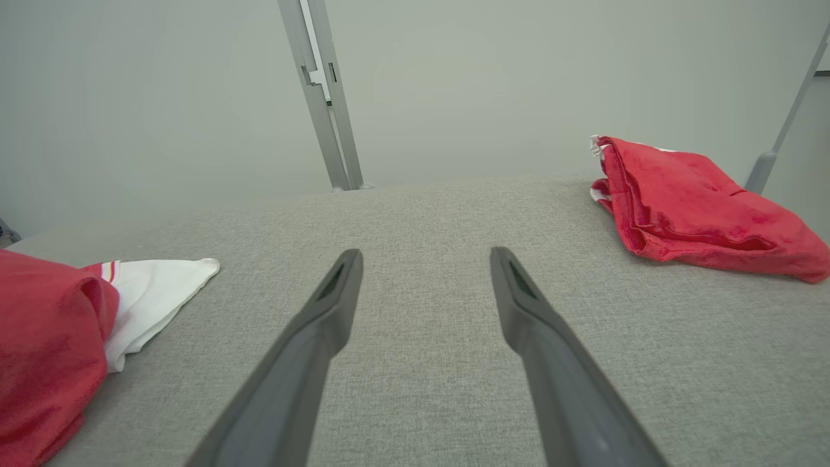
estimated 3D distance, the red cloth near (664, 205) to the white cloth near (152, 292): 18 inches.
